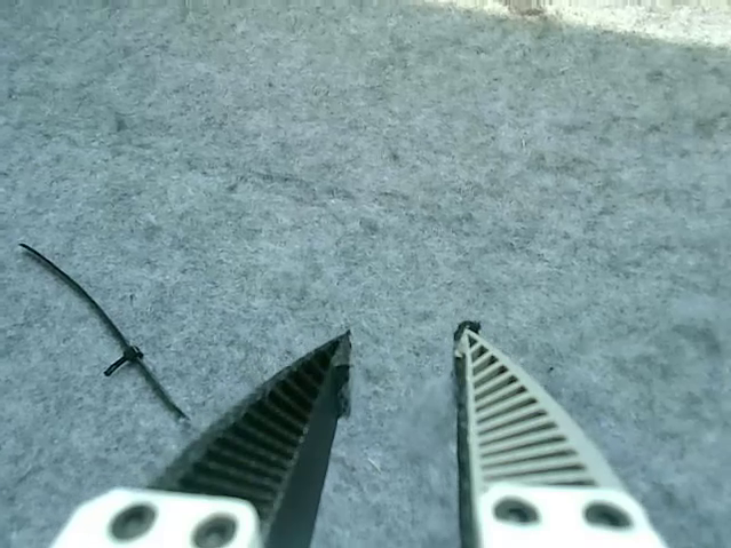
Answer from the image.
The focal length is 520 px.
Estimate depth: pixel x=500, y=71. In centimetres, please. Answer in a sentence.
The camera sees pixel x=500, y=71 at a depth of 22.1 cm.
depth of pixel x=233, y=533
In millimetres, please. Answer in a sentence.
Pixel x=233, y=533 is at a depth of 74 mm.
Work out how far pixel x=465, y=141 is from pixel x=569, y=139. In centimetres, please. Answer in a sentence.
From pixel x=465, y=141 to pixel x=569, y=139 it is 4.0 cm.
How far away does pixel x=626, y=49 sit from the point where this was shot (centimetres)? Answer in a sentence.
Seen from the camera, pixel x=626, y=49 lies at a depth of 21.7 cm.
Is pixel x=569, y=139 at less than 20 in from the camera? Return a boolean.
True
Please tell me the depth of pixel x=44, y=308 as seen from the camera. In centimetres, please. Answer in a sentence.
In this image, the depth of pixel x=44, y=308 is roughly 20.3 cm.
